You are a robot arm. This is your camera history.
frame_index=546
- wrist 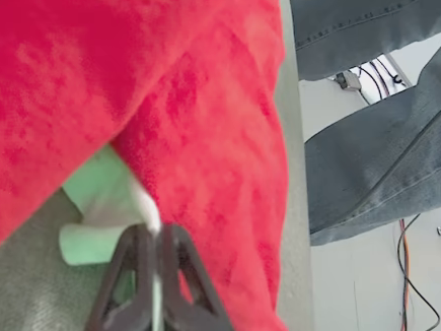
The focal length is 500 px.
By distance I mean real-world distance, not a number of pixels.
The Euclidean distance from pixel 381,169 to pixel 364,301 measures 681 millimeters.
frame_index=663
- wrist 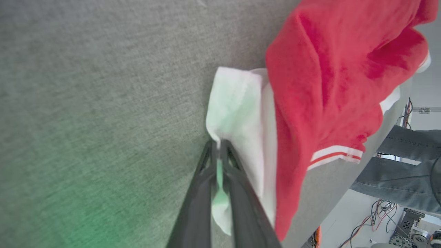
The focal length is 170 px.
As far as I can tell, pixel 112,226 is 86 millimeters from the camera.
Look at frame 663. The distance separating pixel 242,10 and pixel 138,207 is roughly 135 millimeters.
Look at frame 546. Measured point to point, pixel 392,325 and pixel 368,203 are 780 millimeters apart.
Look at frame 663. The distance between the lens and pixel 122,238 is 89 millimeters.
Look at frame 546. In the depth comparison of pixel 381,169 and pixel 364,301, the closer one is pixel 381,169.
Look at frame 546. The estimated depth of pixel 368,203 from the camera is 633 millimeters.
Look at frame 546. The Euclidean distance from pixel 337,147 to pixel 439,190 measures 133 millimeters.
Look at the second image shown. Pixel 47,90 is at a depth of 70 millimeters.
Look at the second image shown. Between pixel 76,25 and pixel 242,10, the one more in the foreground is pixel 76,25.
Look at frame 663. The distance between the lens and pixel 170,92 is 92 millimeters.
